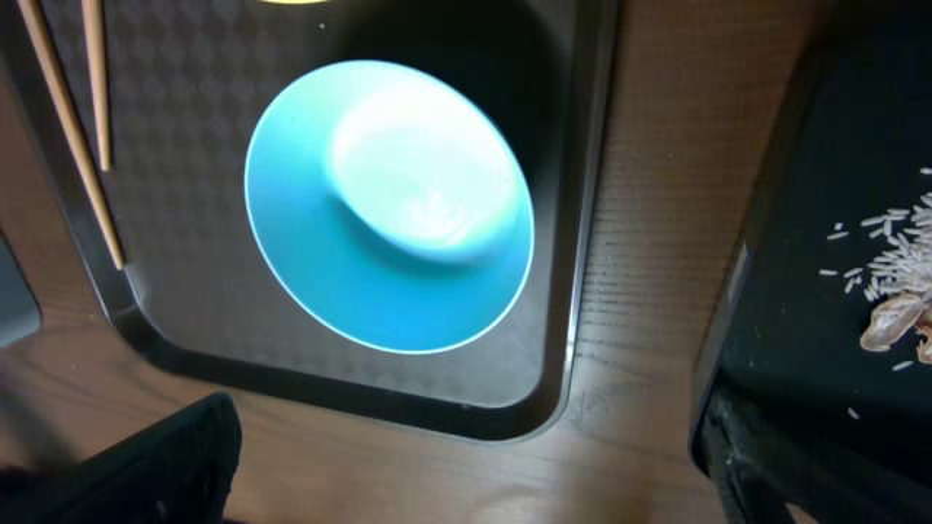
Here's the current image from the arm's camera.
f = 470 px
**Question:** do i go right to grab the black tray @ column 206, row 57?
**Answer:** nope

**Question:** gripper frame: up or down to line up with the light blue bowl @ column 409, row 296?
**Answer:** down

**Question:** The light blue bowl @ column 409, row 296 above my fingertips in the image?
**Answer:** yep

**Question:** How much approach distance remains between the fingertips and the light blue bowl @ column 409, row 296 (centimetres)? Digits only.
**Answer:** 12.9

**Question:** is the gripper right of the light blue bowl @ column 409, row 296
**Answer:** yep

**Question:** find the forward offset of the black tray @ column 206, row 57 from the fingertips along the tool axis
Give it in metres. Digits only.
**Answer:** 0.169

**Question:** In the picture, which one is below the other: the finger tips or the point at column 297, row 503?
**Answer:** the point at column 297, row 503

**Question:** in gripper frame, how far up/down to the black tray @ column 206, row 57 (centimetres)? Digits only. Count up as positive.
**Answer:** 6.6

